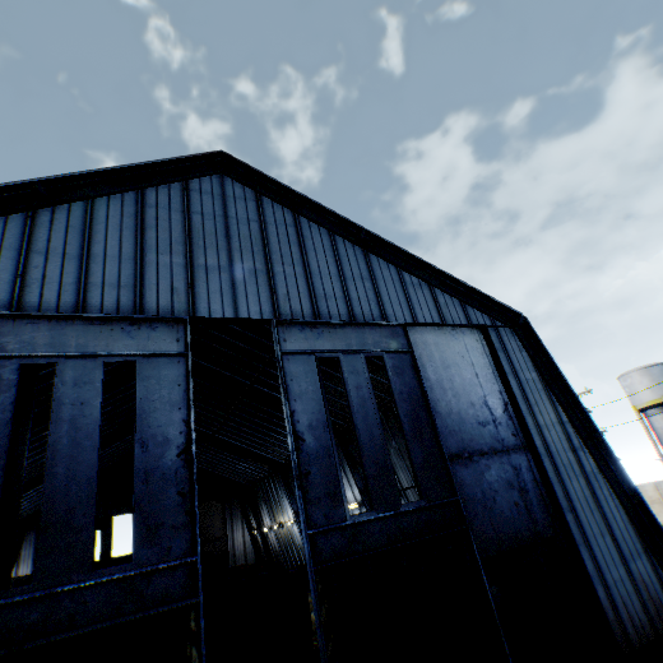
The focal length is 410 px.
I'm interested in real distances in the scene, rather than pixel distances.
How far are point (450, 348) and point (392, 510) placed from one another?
6.07 m

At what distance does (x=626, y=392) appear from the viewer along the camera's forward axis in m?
38.7

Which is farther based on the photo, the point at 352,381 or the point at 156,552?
the point at 352,381

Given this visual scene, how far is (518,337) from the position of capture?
16.2 m

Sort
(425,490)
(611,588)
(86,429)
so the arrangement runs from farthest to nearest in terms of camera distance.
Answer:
1. (611,588)
2. (425,490)
3. (86,429)

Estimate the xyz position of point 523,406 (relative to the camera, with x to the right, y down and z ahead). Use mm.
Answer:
(6770, 2586, 14550)

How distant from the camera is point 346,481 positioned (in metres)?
30.7

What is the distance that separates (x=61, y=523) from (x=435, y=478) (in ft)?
28.8

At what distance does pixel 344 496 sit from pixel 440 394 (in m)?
4.80

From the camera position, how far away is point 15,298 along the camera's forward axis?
362 inches

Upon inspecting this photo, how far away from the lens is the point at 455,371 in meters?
13.9

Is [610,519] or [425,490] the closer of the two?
[425,490]

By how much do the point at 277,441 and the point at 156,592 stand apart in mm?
27849

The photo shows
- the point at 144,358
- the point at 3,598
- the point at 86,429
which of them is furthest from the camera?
the point at 144,358

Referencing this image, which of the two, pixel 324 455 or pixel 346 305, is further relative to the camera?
pixel 346 305

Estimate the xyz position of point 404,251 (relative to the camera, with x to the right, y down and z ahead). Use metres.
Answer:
(2.77, -3.02, 15.21)

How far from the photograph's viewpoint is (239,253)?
1242 cm

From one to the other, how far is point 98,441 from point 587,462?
49.9 feet

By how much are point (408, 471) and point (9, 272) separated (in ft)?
70.4

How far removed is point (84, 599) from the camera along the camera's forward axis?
24.2 feet

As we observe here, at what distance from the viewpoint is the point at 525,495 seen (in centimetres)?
1275

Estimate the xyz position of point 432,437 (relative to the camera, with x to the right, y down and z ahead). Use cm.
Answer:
(297, 308, 1209)

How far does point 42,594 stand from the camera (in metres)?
7.19
